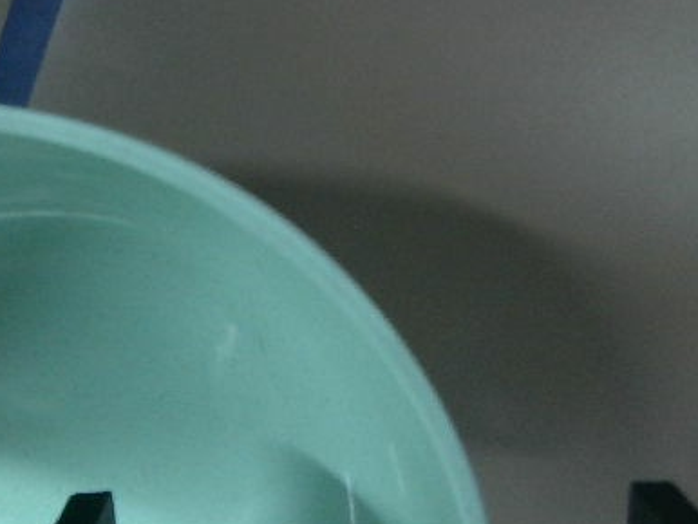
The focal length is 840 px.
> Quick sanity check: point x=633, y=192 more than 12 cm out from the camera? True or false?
true
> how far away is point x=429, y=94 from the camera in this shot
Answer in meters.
0.174
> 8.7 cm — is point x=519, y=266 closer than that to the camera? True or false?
false
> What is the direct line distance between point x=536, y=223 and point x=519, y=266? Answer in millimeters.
10
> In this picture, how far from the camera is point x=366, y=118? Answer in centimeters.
17.5
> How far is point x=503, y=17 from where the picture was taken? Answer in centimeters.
17.1
